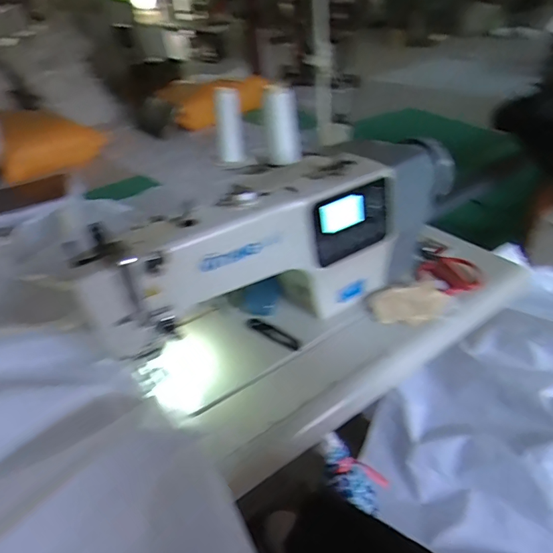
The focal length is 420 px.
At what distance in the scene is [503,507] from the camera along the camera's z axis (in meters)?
0.765

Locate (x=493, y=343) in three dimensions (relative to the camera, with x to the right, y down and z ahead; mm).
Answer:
(448, 139, 876)

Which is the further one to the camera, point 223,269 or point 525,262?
point 525,262

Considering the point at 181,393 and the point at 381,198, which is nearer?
the point at 381,198

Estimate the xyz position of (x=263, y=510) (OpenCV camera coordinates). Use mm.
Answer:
(-34, 601, 1091)

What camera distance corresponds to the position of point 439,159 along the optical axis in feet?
2.442

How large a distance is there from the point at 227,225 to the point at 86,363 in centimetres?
27.4

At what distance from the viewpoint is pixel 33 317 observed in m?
0.644

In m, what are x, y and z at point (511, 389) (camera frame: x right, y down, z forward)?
(0.458, 0.222, 0.829)

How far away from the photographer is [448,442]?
2.725 feet

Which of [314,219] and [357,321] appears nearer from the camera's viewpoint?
[314,219]

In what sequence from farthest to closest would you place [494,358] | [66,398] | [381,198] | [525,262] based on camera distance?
[525,262]
[494,358]
[381,198]
[66,398]

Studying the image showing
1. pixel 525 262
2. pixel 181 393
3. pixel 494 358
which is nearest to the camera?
pixel 181 393

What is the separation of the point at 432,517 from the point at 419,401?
21.9 centimetres

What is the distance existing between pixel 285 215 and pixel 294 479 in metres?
0.821

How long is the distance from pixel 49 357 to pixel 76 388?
7.9 cm

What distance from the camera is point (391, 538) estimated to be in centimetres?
61.7

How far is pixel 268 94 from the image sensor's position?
38.56 inches

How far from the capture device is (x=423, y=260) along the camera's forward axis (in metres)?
0.811

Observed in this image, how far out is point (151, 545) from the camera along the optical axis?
43.1 centimetres

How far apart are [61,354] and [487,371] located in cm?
79.1

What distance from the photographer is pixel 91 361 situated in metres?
0.585

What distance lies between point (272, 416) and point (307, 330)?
15.3cm
